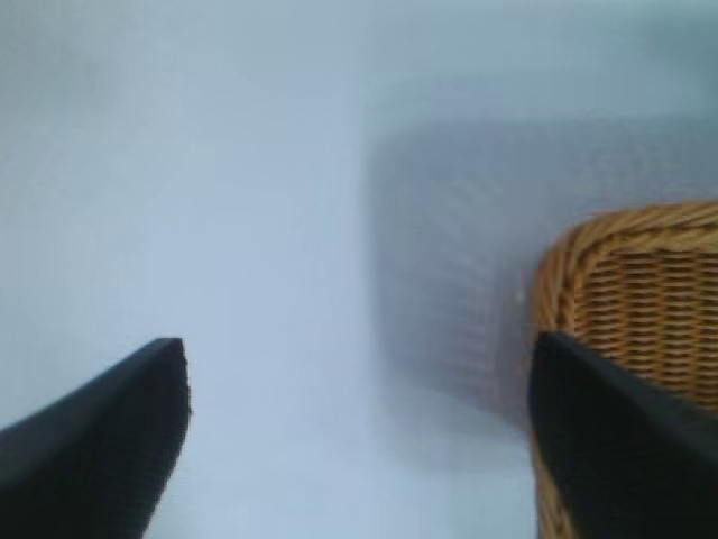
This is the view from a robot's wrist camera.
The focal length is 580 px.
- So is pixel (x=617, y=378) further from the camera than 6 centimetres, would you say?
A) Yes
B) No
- A) Yes
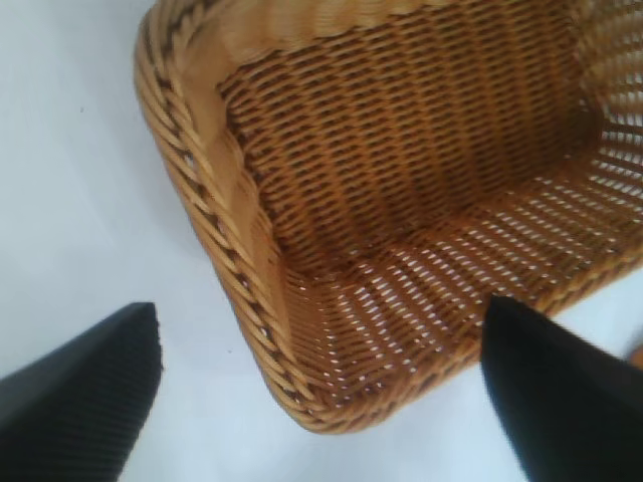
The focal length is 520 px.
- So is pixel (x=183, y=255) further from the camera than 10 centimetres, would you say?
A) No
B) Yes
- B) Yes
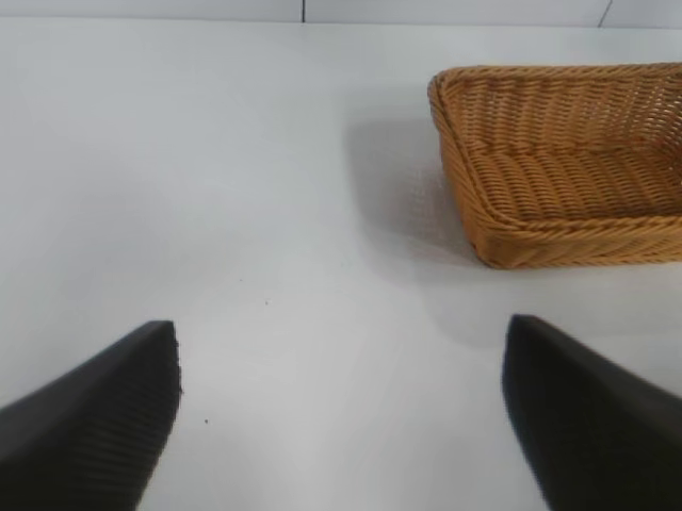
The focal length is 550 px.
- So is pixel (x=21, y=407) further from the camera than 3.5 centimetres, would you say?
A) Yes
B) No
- A) Yes
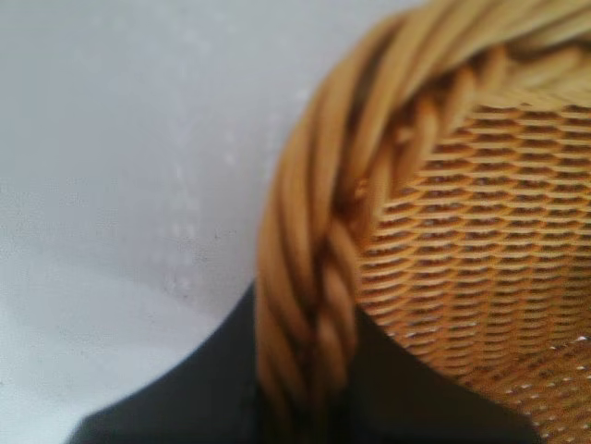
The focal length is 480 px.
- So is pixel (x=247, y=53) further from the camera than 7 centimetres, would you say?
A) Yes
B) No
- A) Yes
